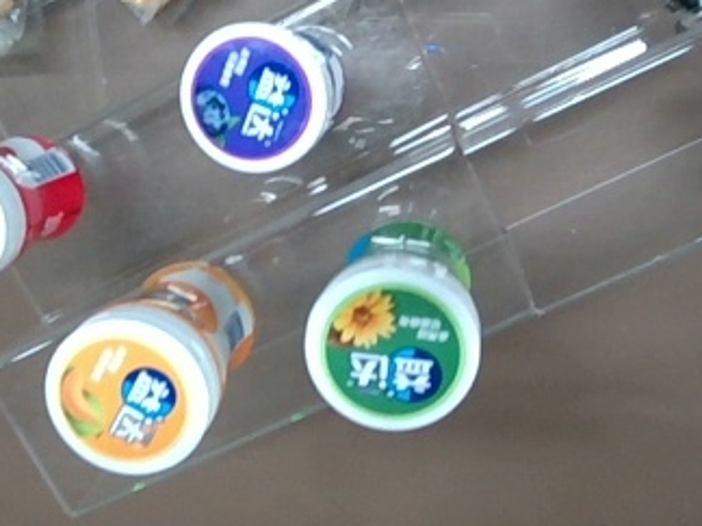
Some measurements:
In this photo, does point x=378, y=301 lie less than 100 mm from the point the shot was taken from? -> no
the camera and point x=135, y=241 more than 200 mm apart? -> yes
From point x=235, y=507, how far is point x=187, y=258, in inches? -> About 6.5 in, straight-line.
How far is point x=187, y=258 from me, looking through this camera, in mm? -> It's roughly 503 mm from the lens.
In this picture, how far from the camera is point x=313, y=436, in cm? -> Looks like 52.3 cm.
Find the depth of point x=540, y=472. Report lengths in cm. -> It's roughly 51.2 cm from the lens.
